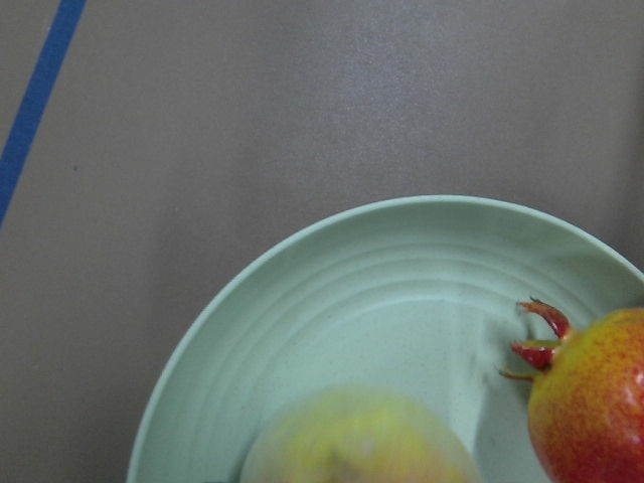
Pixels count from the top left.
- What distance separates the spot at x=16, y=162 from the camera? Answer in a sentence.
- Relative to the camera, the spot at x=16, y=162 sits at a depth of 19.0cm.
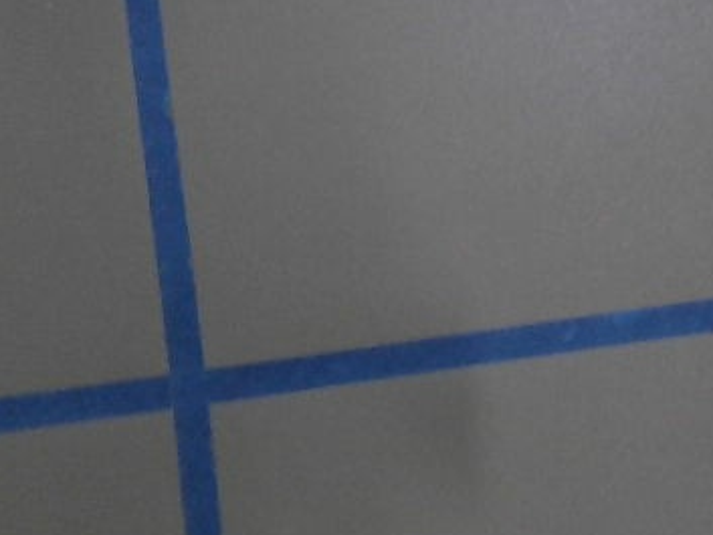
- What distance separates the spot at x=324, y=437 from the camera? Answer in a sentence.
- Relative to the camera, the spot at x=324, y=437 sits at a depth of 26.5cm.
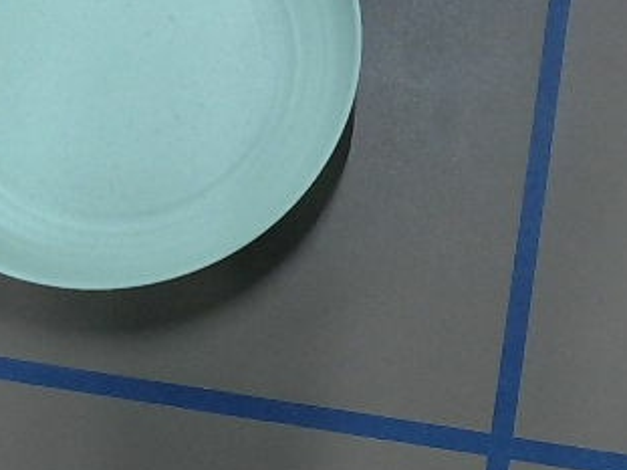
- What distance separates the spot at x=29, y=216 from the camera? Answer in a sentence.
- Relative to the camera, the spot at x=29, y=216 sits at a depth of 42.9cm.
